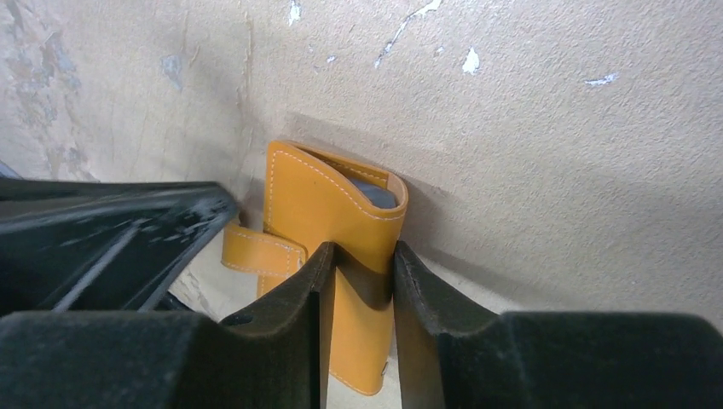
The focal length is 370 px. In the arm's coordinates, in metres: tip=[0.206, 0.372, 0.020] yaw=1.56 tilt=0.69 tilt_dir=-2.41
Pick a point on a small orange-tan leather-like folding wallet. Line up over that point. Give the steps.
Small orange-tan leather-like folding wallet: pixel (320, 210)
Going straight down, the gripper lands at: (364, 248)
Gap right in the picture ≈ -0.016 m
Gap up in the picture ≈ 0.016 m
Picture right, in the arm's axes = (cos(yaw), sin(yaw)) = (cos(1.56), sin(1.56)) = (0.011, 1.000)
Picture up, in the arm's axes = (-sin(yaw), cos(yaw)) = (-1.000, 0.011)
Move = gap right × picture right + gap up × picture up = -0.016 × (0.011, 1.000) + 0.016 × (-1.000, 0.011) = (-0.016, -0.016) m
New position = tip + move = (0.206, 0.372) + (-0.016, -0.016) = (0.190, 0.356) m
Distance to move = √((-0.016)² + (-0.016)²) = 0.023 m
Already lined up (within 0.02 m)? 0.023 ≥ 0.02, so no
